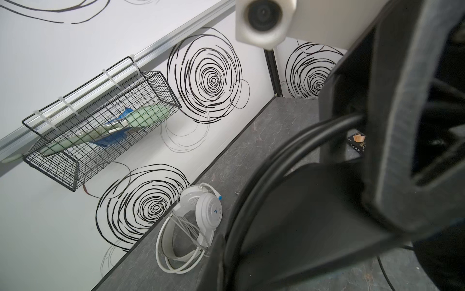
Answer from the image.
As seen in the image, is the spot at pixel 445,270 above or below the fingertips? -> Below.
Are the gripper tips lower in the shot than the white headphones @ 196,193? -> Yes.
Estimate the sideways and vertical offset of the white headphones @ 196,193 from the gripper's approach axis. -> 99 mm left / 245 mm down.
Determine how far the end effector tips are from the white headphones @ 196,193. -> 414 mm.
